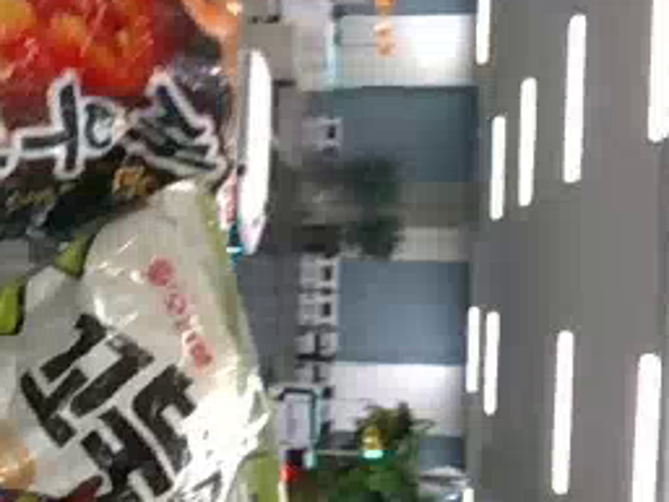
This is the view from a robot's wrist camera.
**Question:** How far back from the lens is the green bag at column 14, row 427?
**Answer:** The green bag at column 14, row 427 sits about 0.349 m away.

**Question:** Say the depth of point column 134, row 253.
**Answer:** Somewhere near 0.373 m.

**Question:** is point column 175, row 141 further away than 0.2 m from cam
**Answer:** Yep

